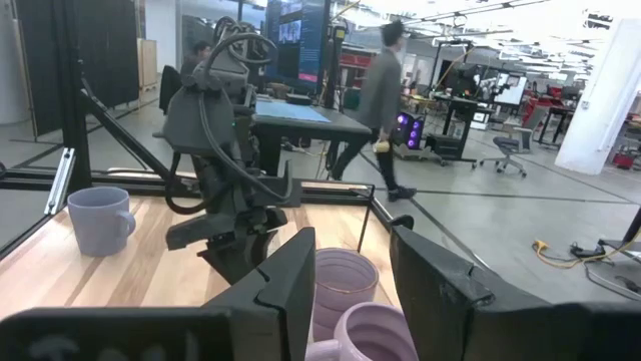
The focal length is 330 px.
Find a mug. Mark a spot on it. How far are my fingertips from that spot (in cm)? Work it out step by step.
Where the fingertips would meet: at (353, 237), depth: about 10.9 cm
Mug: at (103, 221), depth: about 51.9 cm
Forward = object depth - fingertip depth = 51.9 - 10.9 = 41.0 cm
Right of the fingertips: about -36.2 cm
Down from the fingertips: about 4.4 cm
Total distance = sqrt(forward^2 + right^2 + down^2) = sqrt(41.0^2 + (-36.2)^2 + 4.4^2) = 54.9 cm
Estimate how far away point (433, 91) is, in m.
4.564
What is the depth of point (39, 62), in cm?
318.6
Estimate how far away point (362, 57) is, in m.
4.966
